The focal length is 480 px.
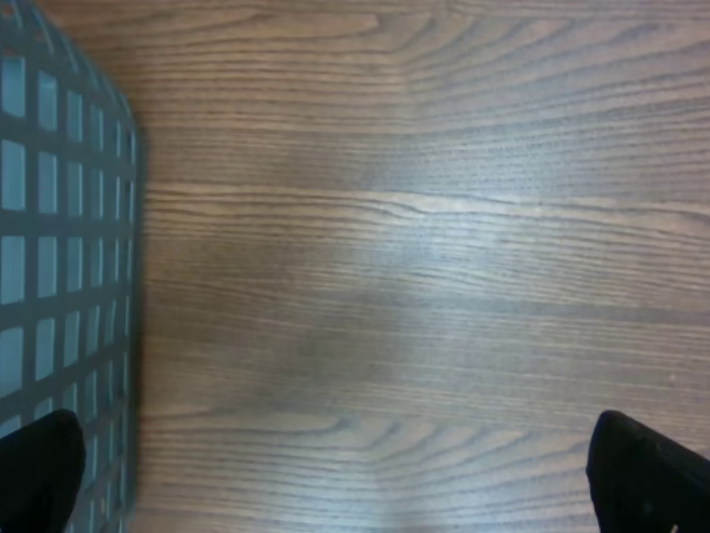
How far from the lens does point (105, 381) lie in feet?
0.965

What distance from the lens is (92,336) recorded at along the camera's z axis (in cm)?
27.3

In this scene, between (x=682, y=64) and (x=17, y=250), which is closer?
(x=17, y=250)

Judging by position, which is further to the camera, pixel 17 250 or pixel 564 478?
pixel 564 478

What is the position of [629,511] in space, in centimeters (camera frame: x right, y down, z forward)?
(4.3, 3.8, 7.6)

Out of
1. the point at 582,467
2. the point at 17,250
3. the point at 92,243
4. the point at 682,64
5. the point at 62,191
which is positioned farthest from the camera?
the point at 682,64

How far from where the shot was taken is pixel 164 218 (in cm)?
34.9

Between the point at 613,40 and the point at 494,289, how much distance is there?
186 mm

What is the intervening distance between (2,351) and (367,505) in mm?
266

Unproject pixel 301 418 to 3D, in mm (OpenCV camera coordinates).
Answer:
(-40, 112, 352)

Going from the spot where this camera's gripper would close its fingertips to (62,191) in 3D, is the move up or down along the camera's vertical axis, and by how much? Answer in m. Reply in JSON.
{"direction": "up", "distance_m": 0.072}

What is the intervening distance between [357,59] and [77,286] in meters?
0.235

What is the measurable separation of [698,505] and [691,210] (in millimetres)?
333

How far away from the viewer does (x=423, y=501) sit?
1.154 ft

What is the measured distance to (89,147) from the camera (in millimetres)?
259

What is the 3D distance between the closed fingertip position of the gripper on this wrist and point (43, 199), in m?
0.197

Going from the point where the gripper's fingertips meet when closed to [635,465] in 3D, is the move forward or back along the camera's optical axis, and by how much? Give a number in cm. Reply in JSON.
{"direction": "back", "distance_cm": 2.0}

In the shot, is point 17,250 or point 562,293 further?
point 562,293

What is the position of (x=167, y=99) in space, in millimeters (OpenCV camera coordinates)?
(-138, -122, 344)

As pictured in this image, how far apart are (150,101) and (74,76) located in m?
0.109

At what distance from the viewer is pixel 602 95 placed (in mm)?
336

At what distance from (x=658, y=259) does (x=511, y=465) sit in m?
0.176

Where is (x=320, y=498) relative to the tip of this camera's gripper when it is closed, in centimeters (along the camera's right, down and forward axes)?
(-2.0, 13.8, 25.9)

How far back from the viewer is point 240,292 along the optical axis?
1.147 feet

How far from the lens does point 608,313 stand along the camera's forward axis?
342 mm

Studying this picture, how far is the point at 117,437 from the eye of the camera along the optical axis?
12.47 inches

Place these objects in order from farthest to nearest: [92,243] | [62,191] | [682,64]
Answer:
[682,64]
[92,243]
[62,191]
